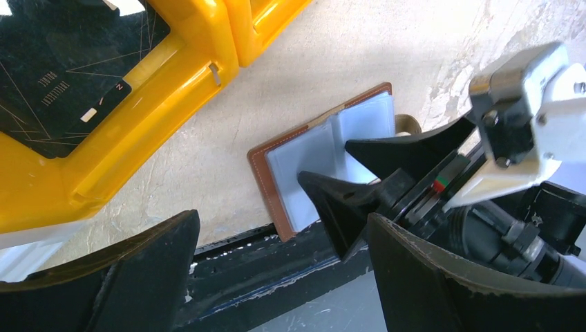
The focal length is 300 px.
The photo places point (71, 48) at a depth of 144 millimeters.
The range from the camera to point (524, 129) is 112 millimeters.
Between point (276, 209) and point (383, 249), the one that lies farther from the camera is point (276, 209).
